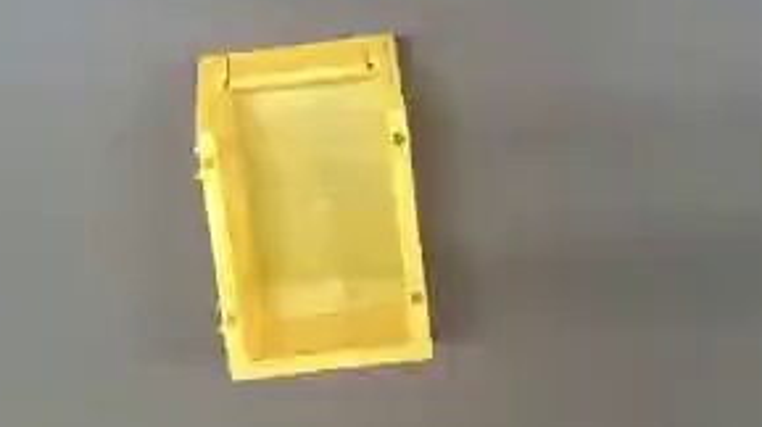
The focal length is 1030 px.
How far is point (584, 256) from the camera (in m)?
0.641
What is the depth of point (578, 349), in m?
0.650
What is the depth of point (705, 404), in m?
0.655
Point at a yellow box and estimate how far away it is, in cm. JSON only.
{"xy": [315, 209], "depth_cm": 63.2}
